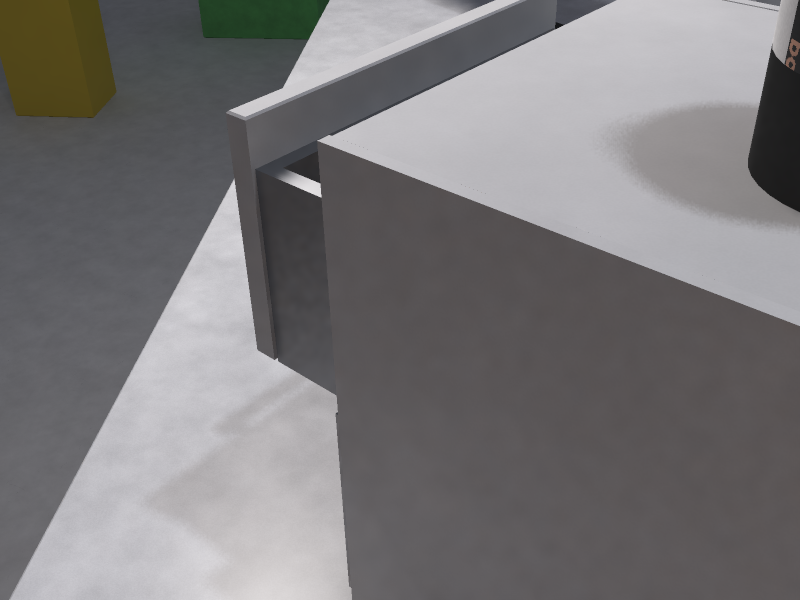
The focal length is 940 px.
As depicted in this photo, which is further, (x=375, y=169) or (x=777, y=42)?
(x=375, y=169)

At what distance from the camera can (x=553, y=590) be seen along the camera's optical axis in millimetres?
360

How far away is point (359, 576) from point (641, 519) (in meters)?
0.19

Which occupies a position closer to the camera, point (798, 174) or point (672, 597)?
point (798, 174)

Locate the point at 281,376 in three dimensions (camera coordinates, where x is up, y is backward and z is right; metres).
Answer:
(-0.053, -0.651, -0.082)

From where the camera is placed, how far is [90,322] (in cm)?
215.4

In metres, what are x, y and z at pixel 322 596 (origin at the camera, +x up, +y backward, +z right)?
(-0.157, -0.500, -0.041)

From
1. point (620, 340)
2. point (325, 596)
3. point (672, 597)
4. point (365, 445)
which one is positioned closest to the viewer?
point (620, 340)

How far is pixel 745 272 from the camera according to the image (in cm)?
26.0

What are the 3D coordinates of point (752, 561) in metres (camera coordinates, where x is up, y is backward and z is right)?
(-0.079, -0.285, 0.107)

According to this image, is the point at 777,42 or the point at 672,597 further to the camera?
the point at 672,597

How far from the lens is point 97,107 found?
3117 millimetres

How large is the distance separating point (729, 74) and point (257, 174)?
0.639 feet

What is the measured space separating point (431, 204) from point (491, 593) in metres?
0.17

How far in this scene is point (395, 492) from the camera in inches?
15.92

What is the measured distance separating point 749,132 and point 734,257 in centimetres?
8.7

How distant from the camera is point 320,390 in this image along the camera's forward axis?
0.64 meters

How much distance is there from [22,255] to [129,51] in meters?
1.47

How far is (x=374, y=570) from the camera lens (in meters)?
0.45

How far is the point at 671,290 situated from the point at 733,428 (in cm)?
4.4

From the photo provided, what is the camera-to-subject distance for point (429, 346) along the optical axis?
13.52 inches

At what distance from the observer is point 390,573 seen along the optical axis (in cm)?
44.0

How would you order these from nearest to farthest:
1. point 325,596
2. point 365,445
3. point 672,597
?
point 672,597
point 365,445
point 325,596
